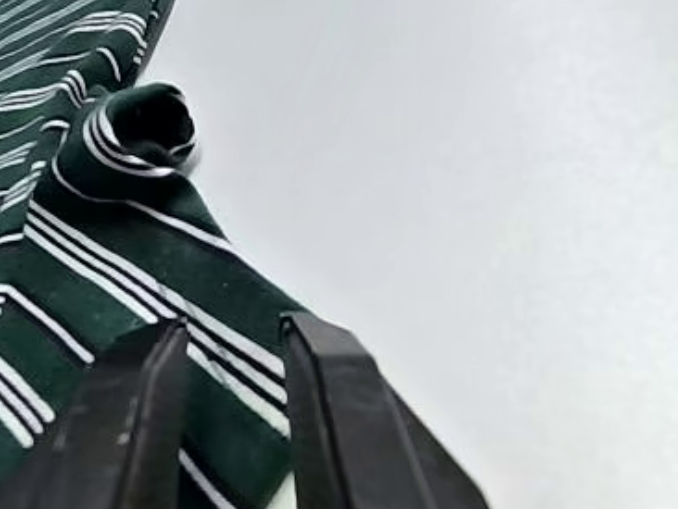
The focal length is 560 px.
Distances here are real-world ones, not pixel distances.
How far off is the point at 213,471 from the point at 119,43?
0.647ft

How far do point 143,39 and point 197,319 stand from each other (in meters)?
0.165

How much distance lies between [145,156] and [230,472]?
0.318ft

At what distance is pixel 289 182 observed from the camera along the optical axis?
0.518 feet

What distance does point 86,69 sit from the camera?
229 mm

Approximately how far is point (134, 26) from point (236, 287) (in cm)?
16.7

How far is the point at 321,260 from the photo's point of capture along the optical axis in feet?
0.455

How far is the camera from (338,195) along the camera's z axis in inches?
5.87

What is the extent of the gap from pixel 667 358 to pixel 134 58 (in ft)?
0.716

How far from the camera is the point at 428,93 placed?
16.1cm

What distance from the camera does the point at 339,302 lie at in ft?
0.426

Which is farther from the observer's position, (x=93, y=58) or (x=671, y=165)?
(x=93, y=58)

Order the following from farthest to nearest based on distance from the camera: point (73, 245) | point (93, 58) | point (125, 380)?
point (93, 58)
point (73, 245)
point (125, 380)

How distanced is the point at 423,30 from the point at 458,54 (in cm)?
1.9

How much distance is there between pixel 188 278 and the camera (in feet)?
0.457

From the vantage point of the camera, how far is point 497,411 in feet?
0.353

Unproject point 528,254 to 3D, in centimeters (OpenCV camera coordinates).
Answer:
(3.9, 0.0, 12.3)

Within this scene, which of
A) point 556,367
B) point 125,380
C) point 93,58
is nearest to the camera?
point 125,380

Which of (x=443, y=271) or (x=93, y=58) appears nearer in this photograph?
(x=443, y=271)

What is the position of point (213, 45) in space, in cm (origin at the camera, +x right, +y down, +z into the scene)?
(-5.0, -8.4, 22.1)

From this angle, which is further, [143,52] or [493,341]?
[143,52]

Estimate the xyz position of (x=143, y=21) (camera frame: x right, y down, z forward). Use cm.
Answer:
(-8.9, -10.6, 24.7)

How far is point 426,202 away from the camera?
0.139m
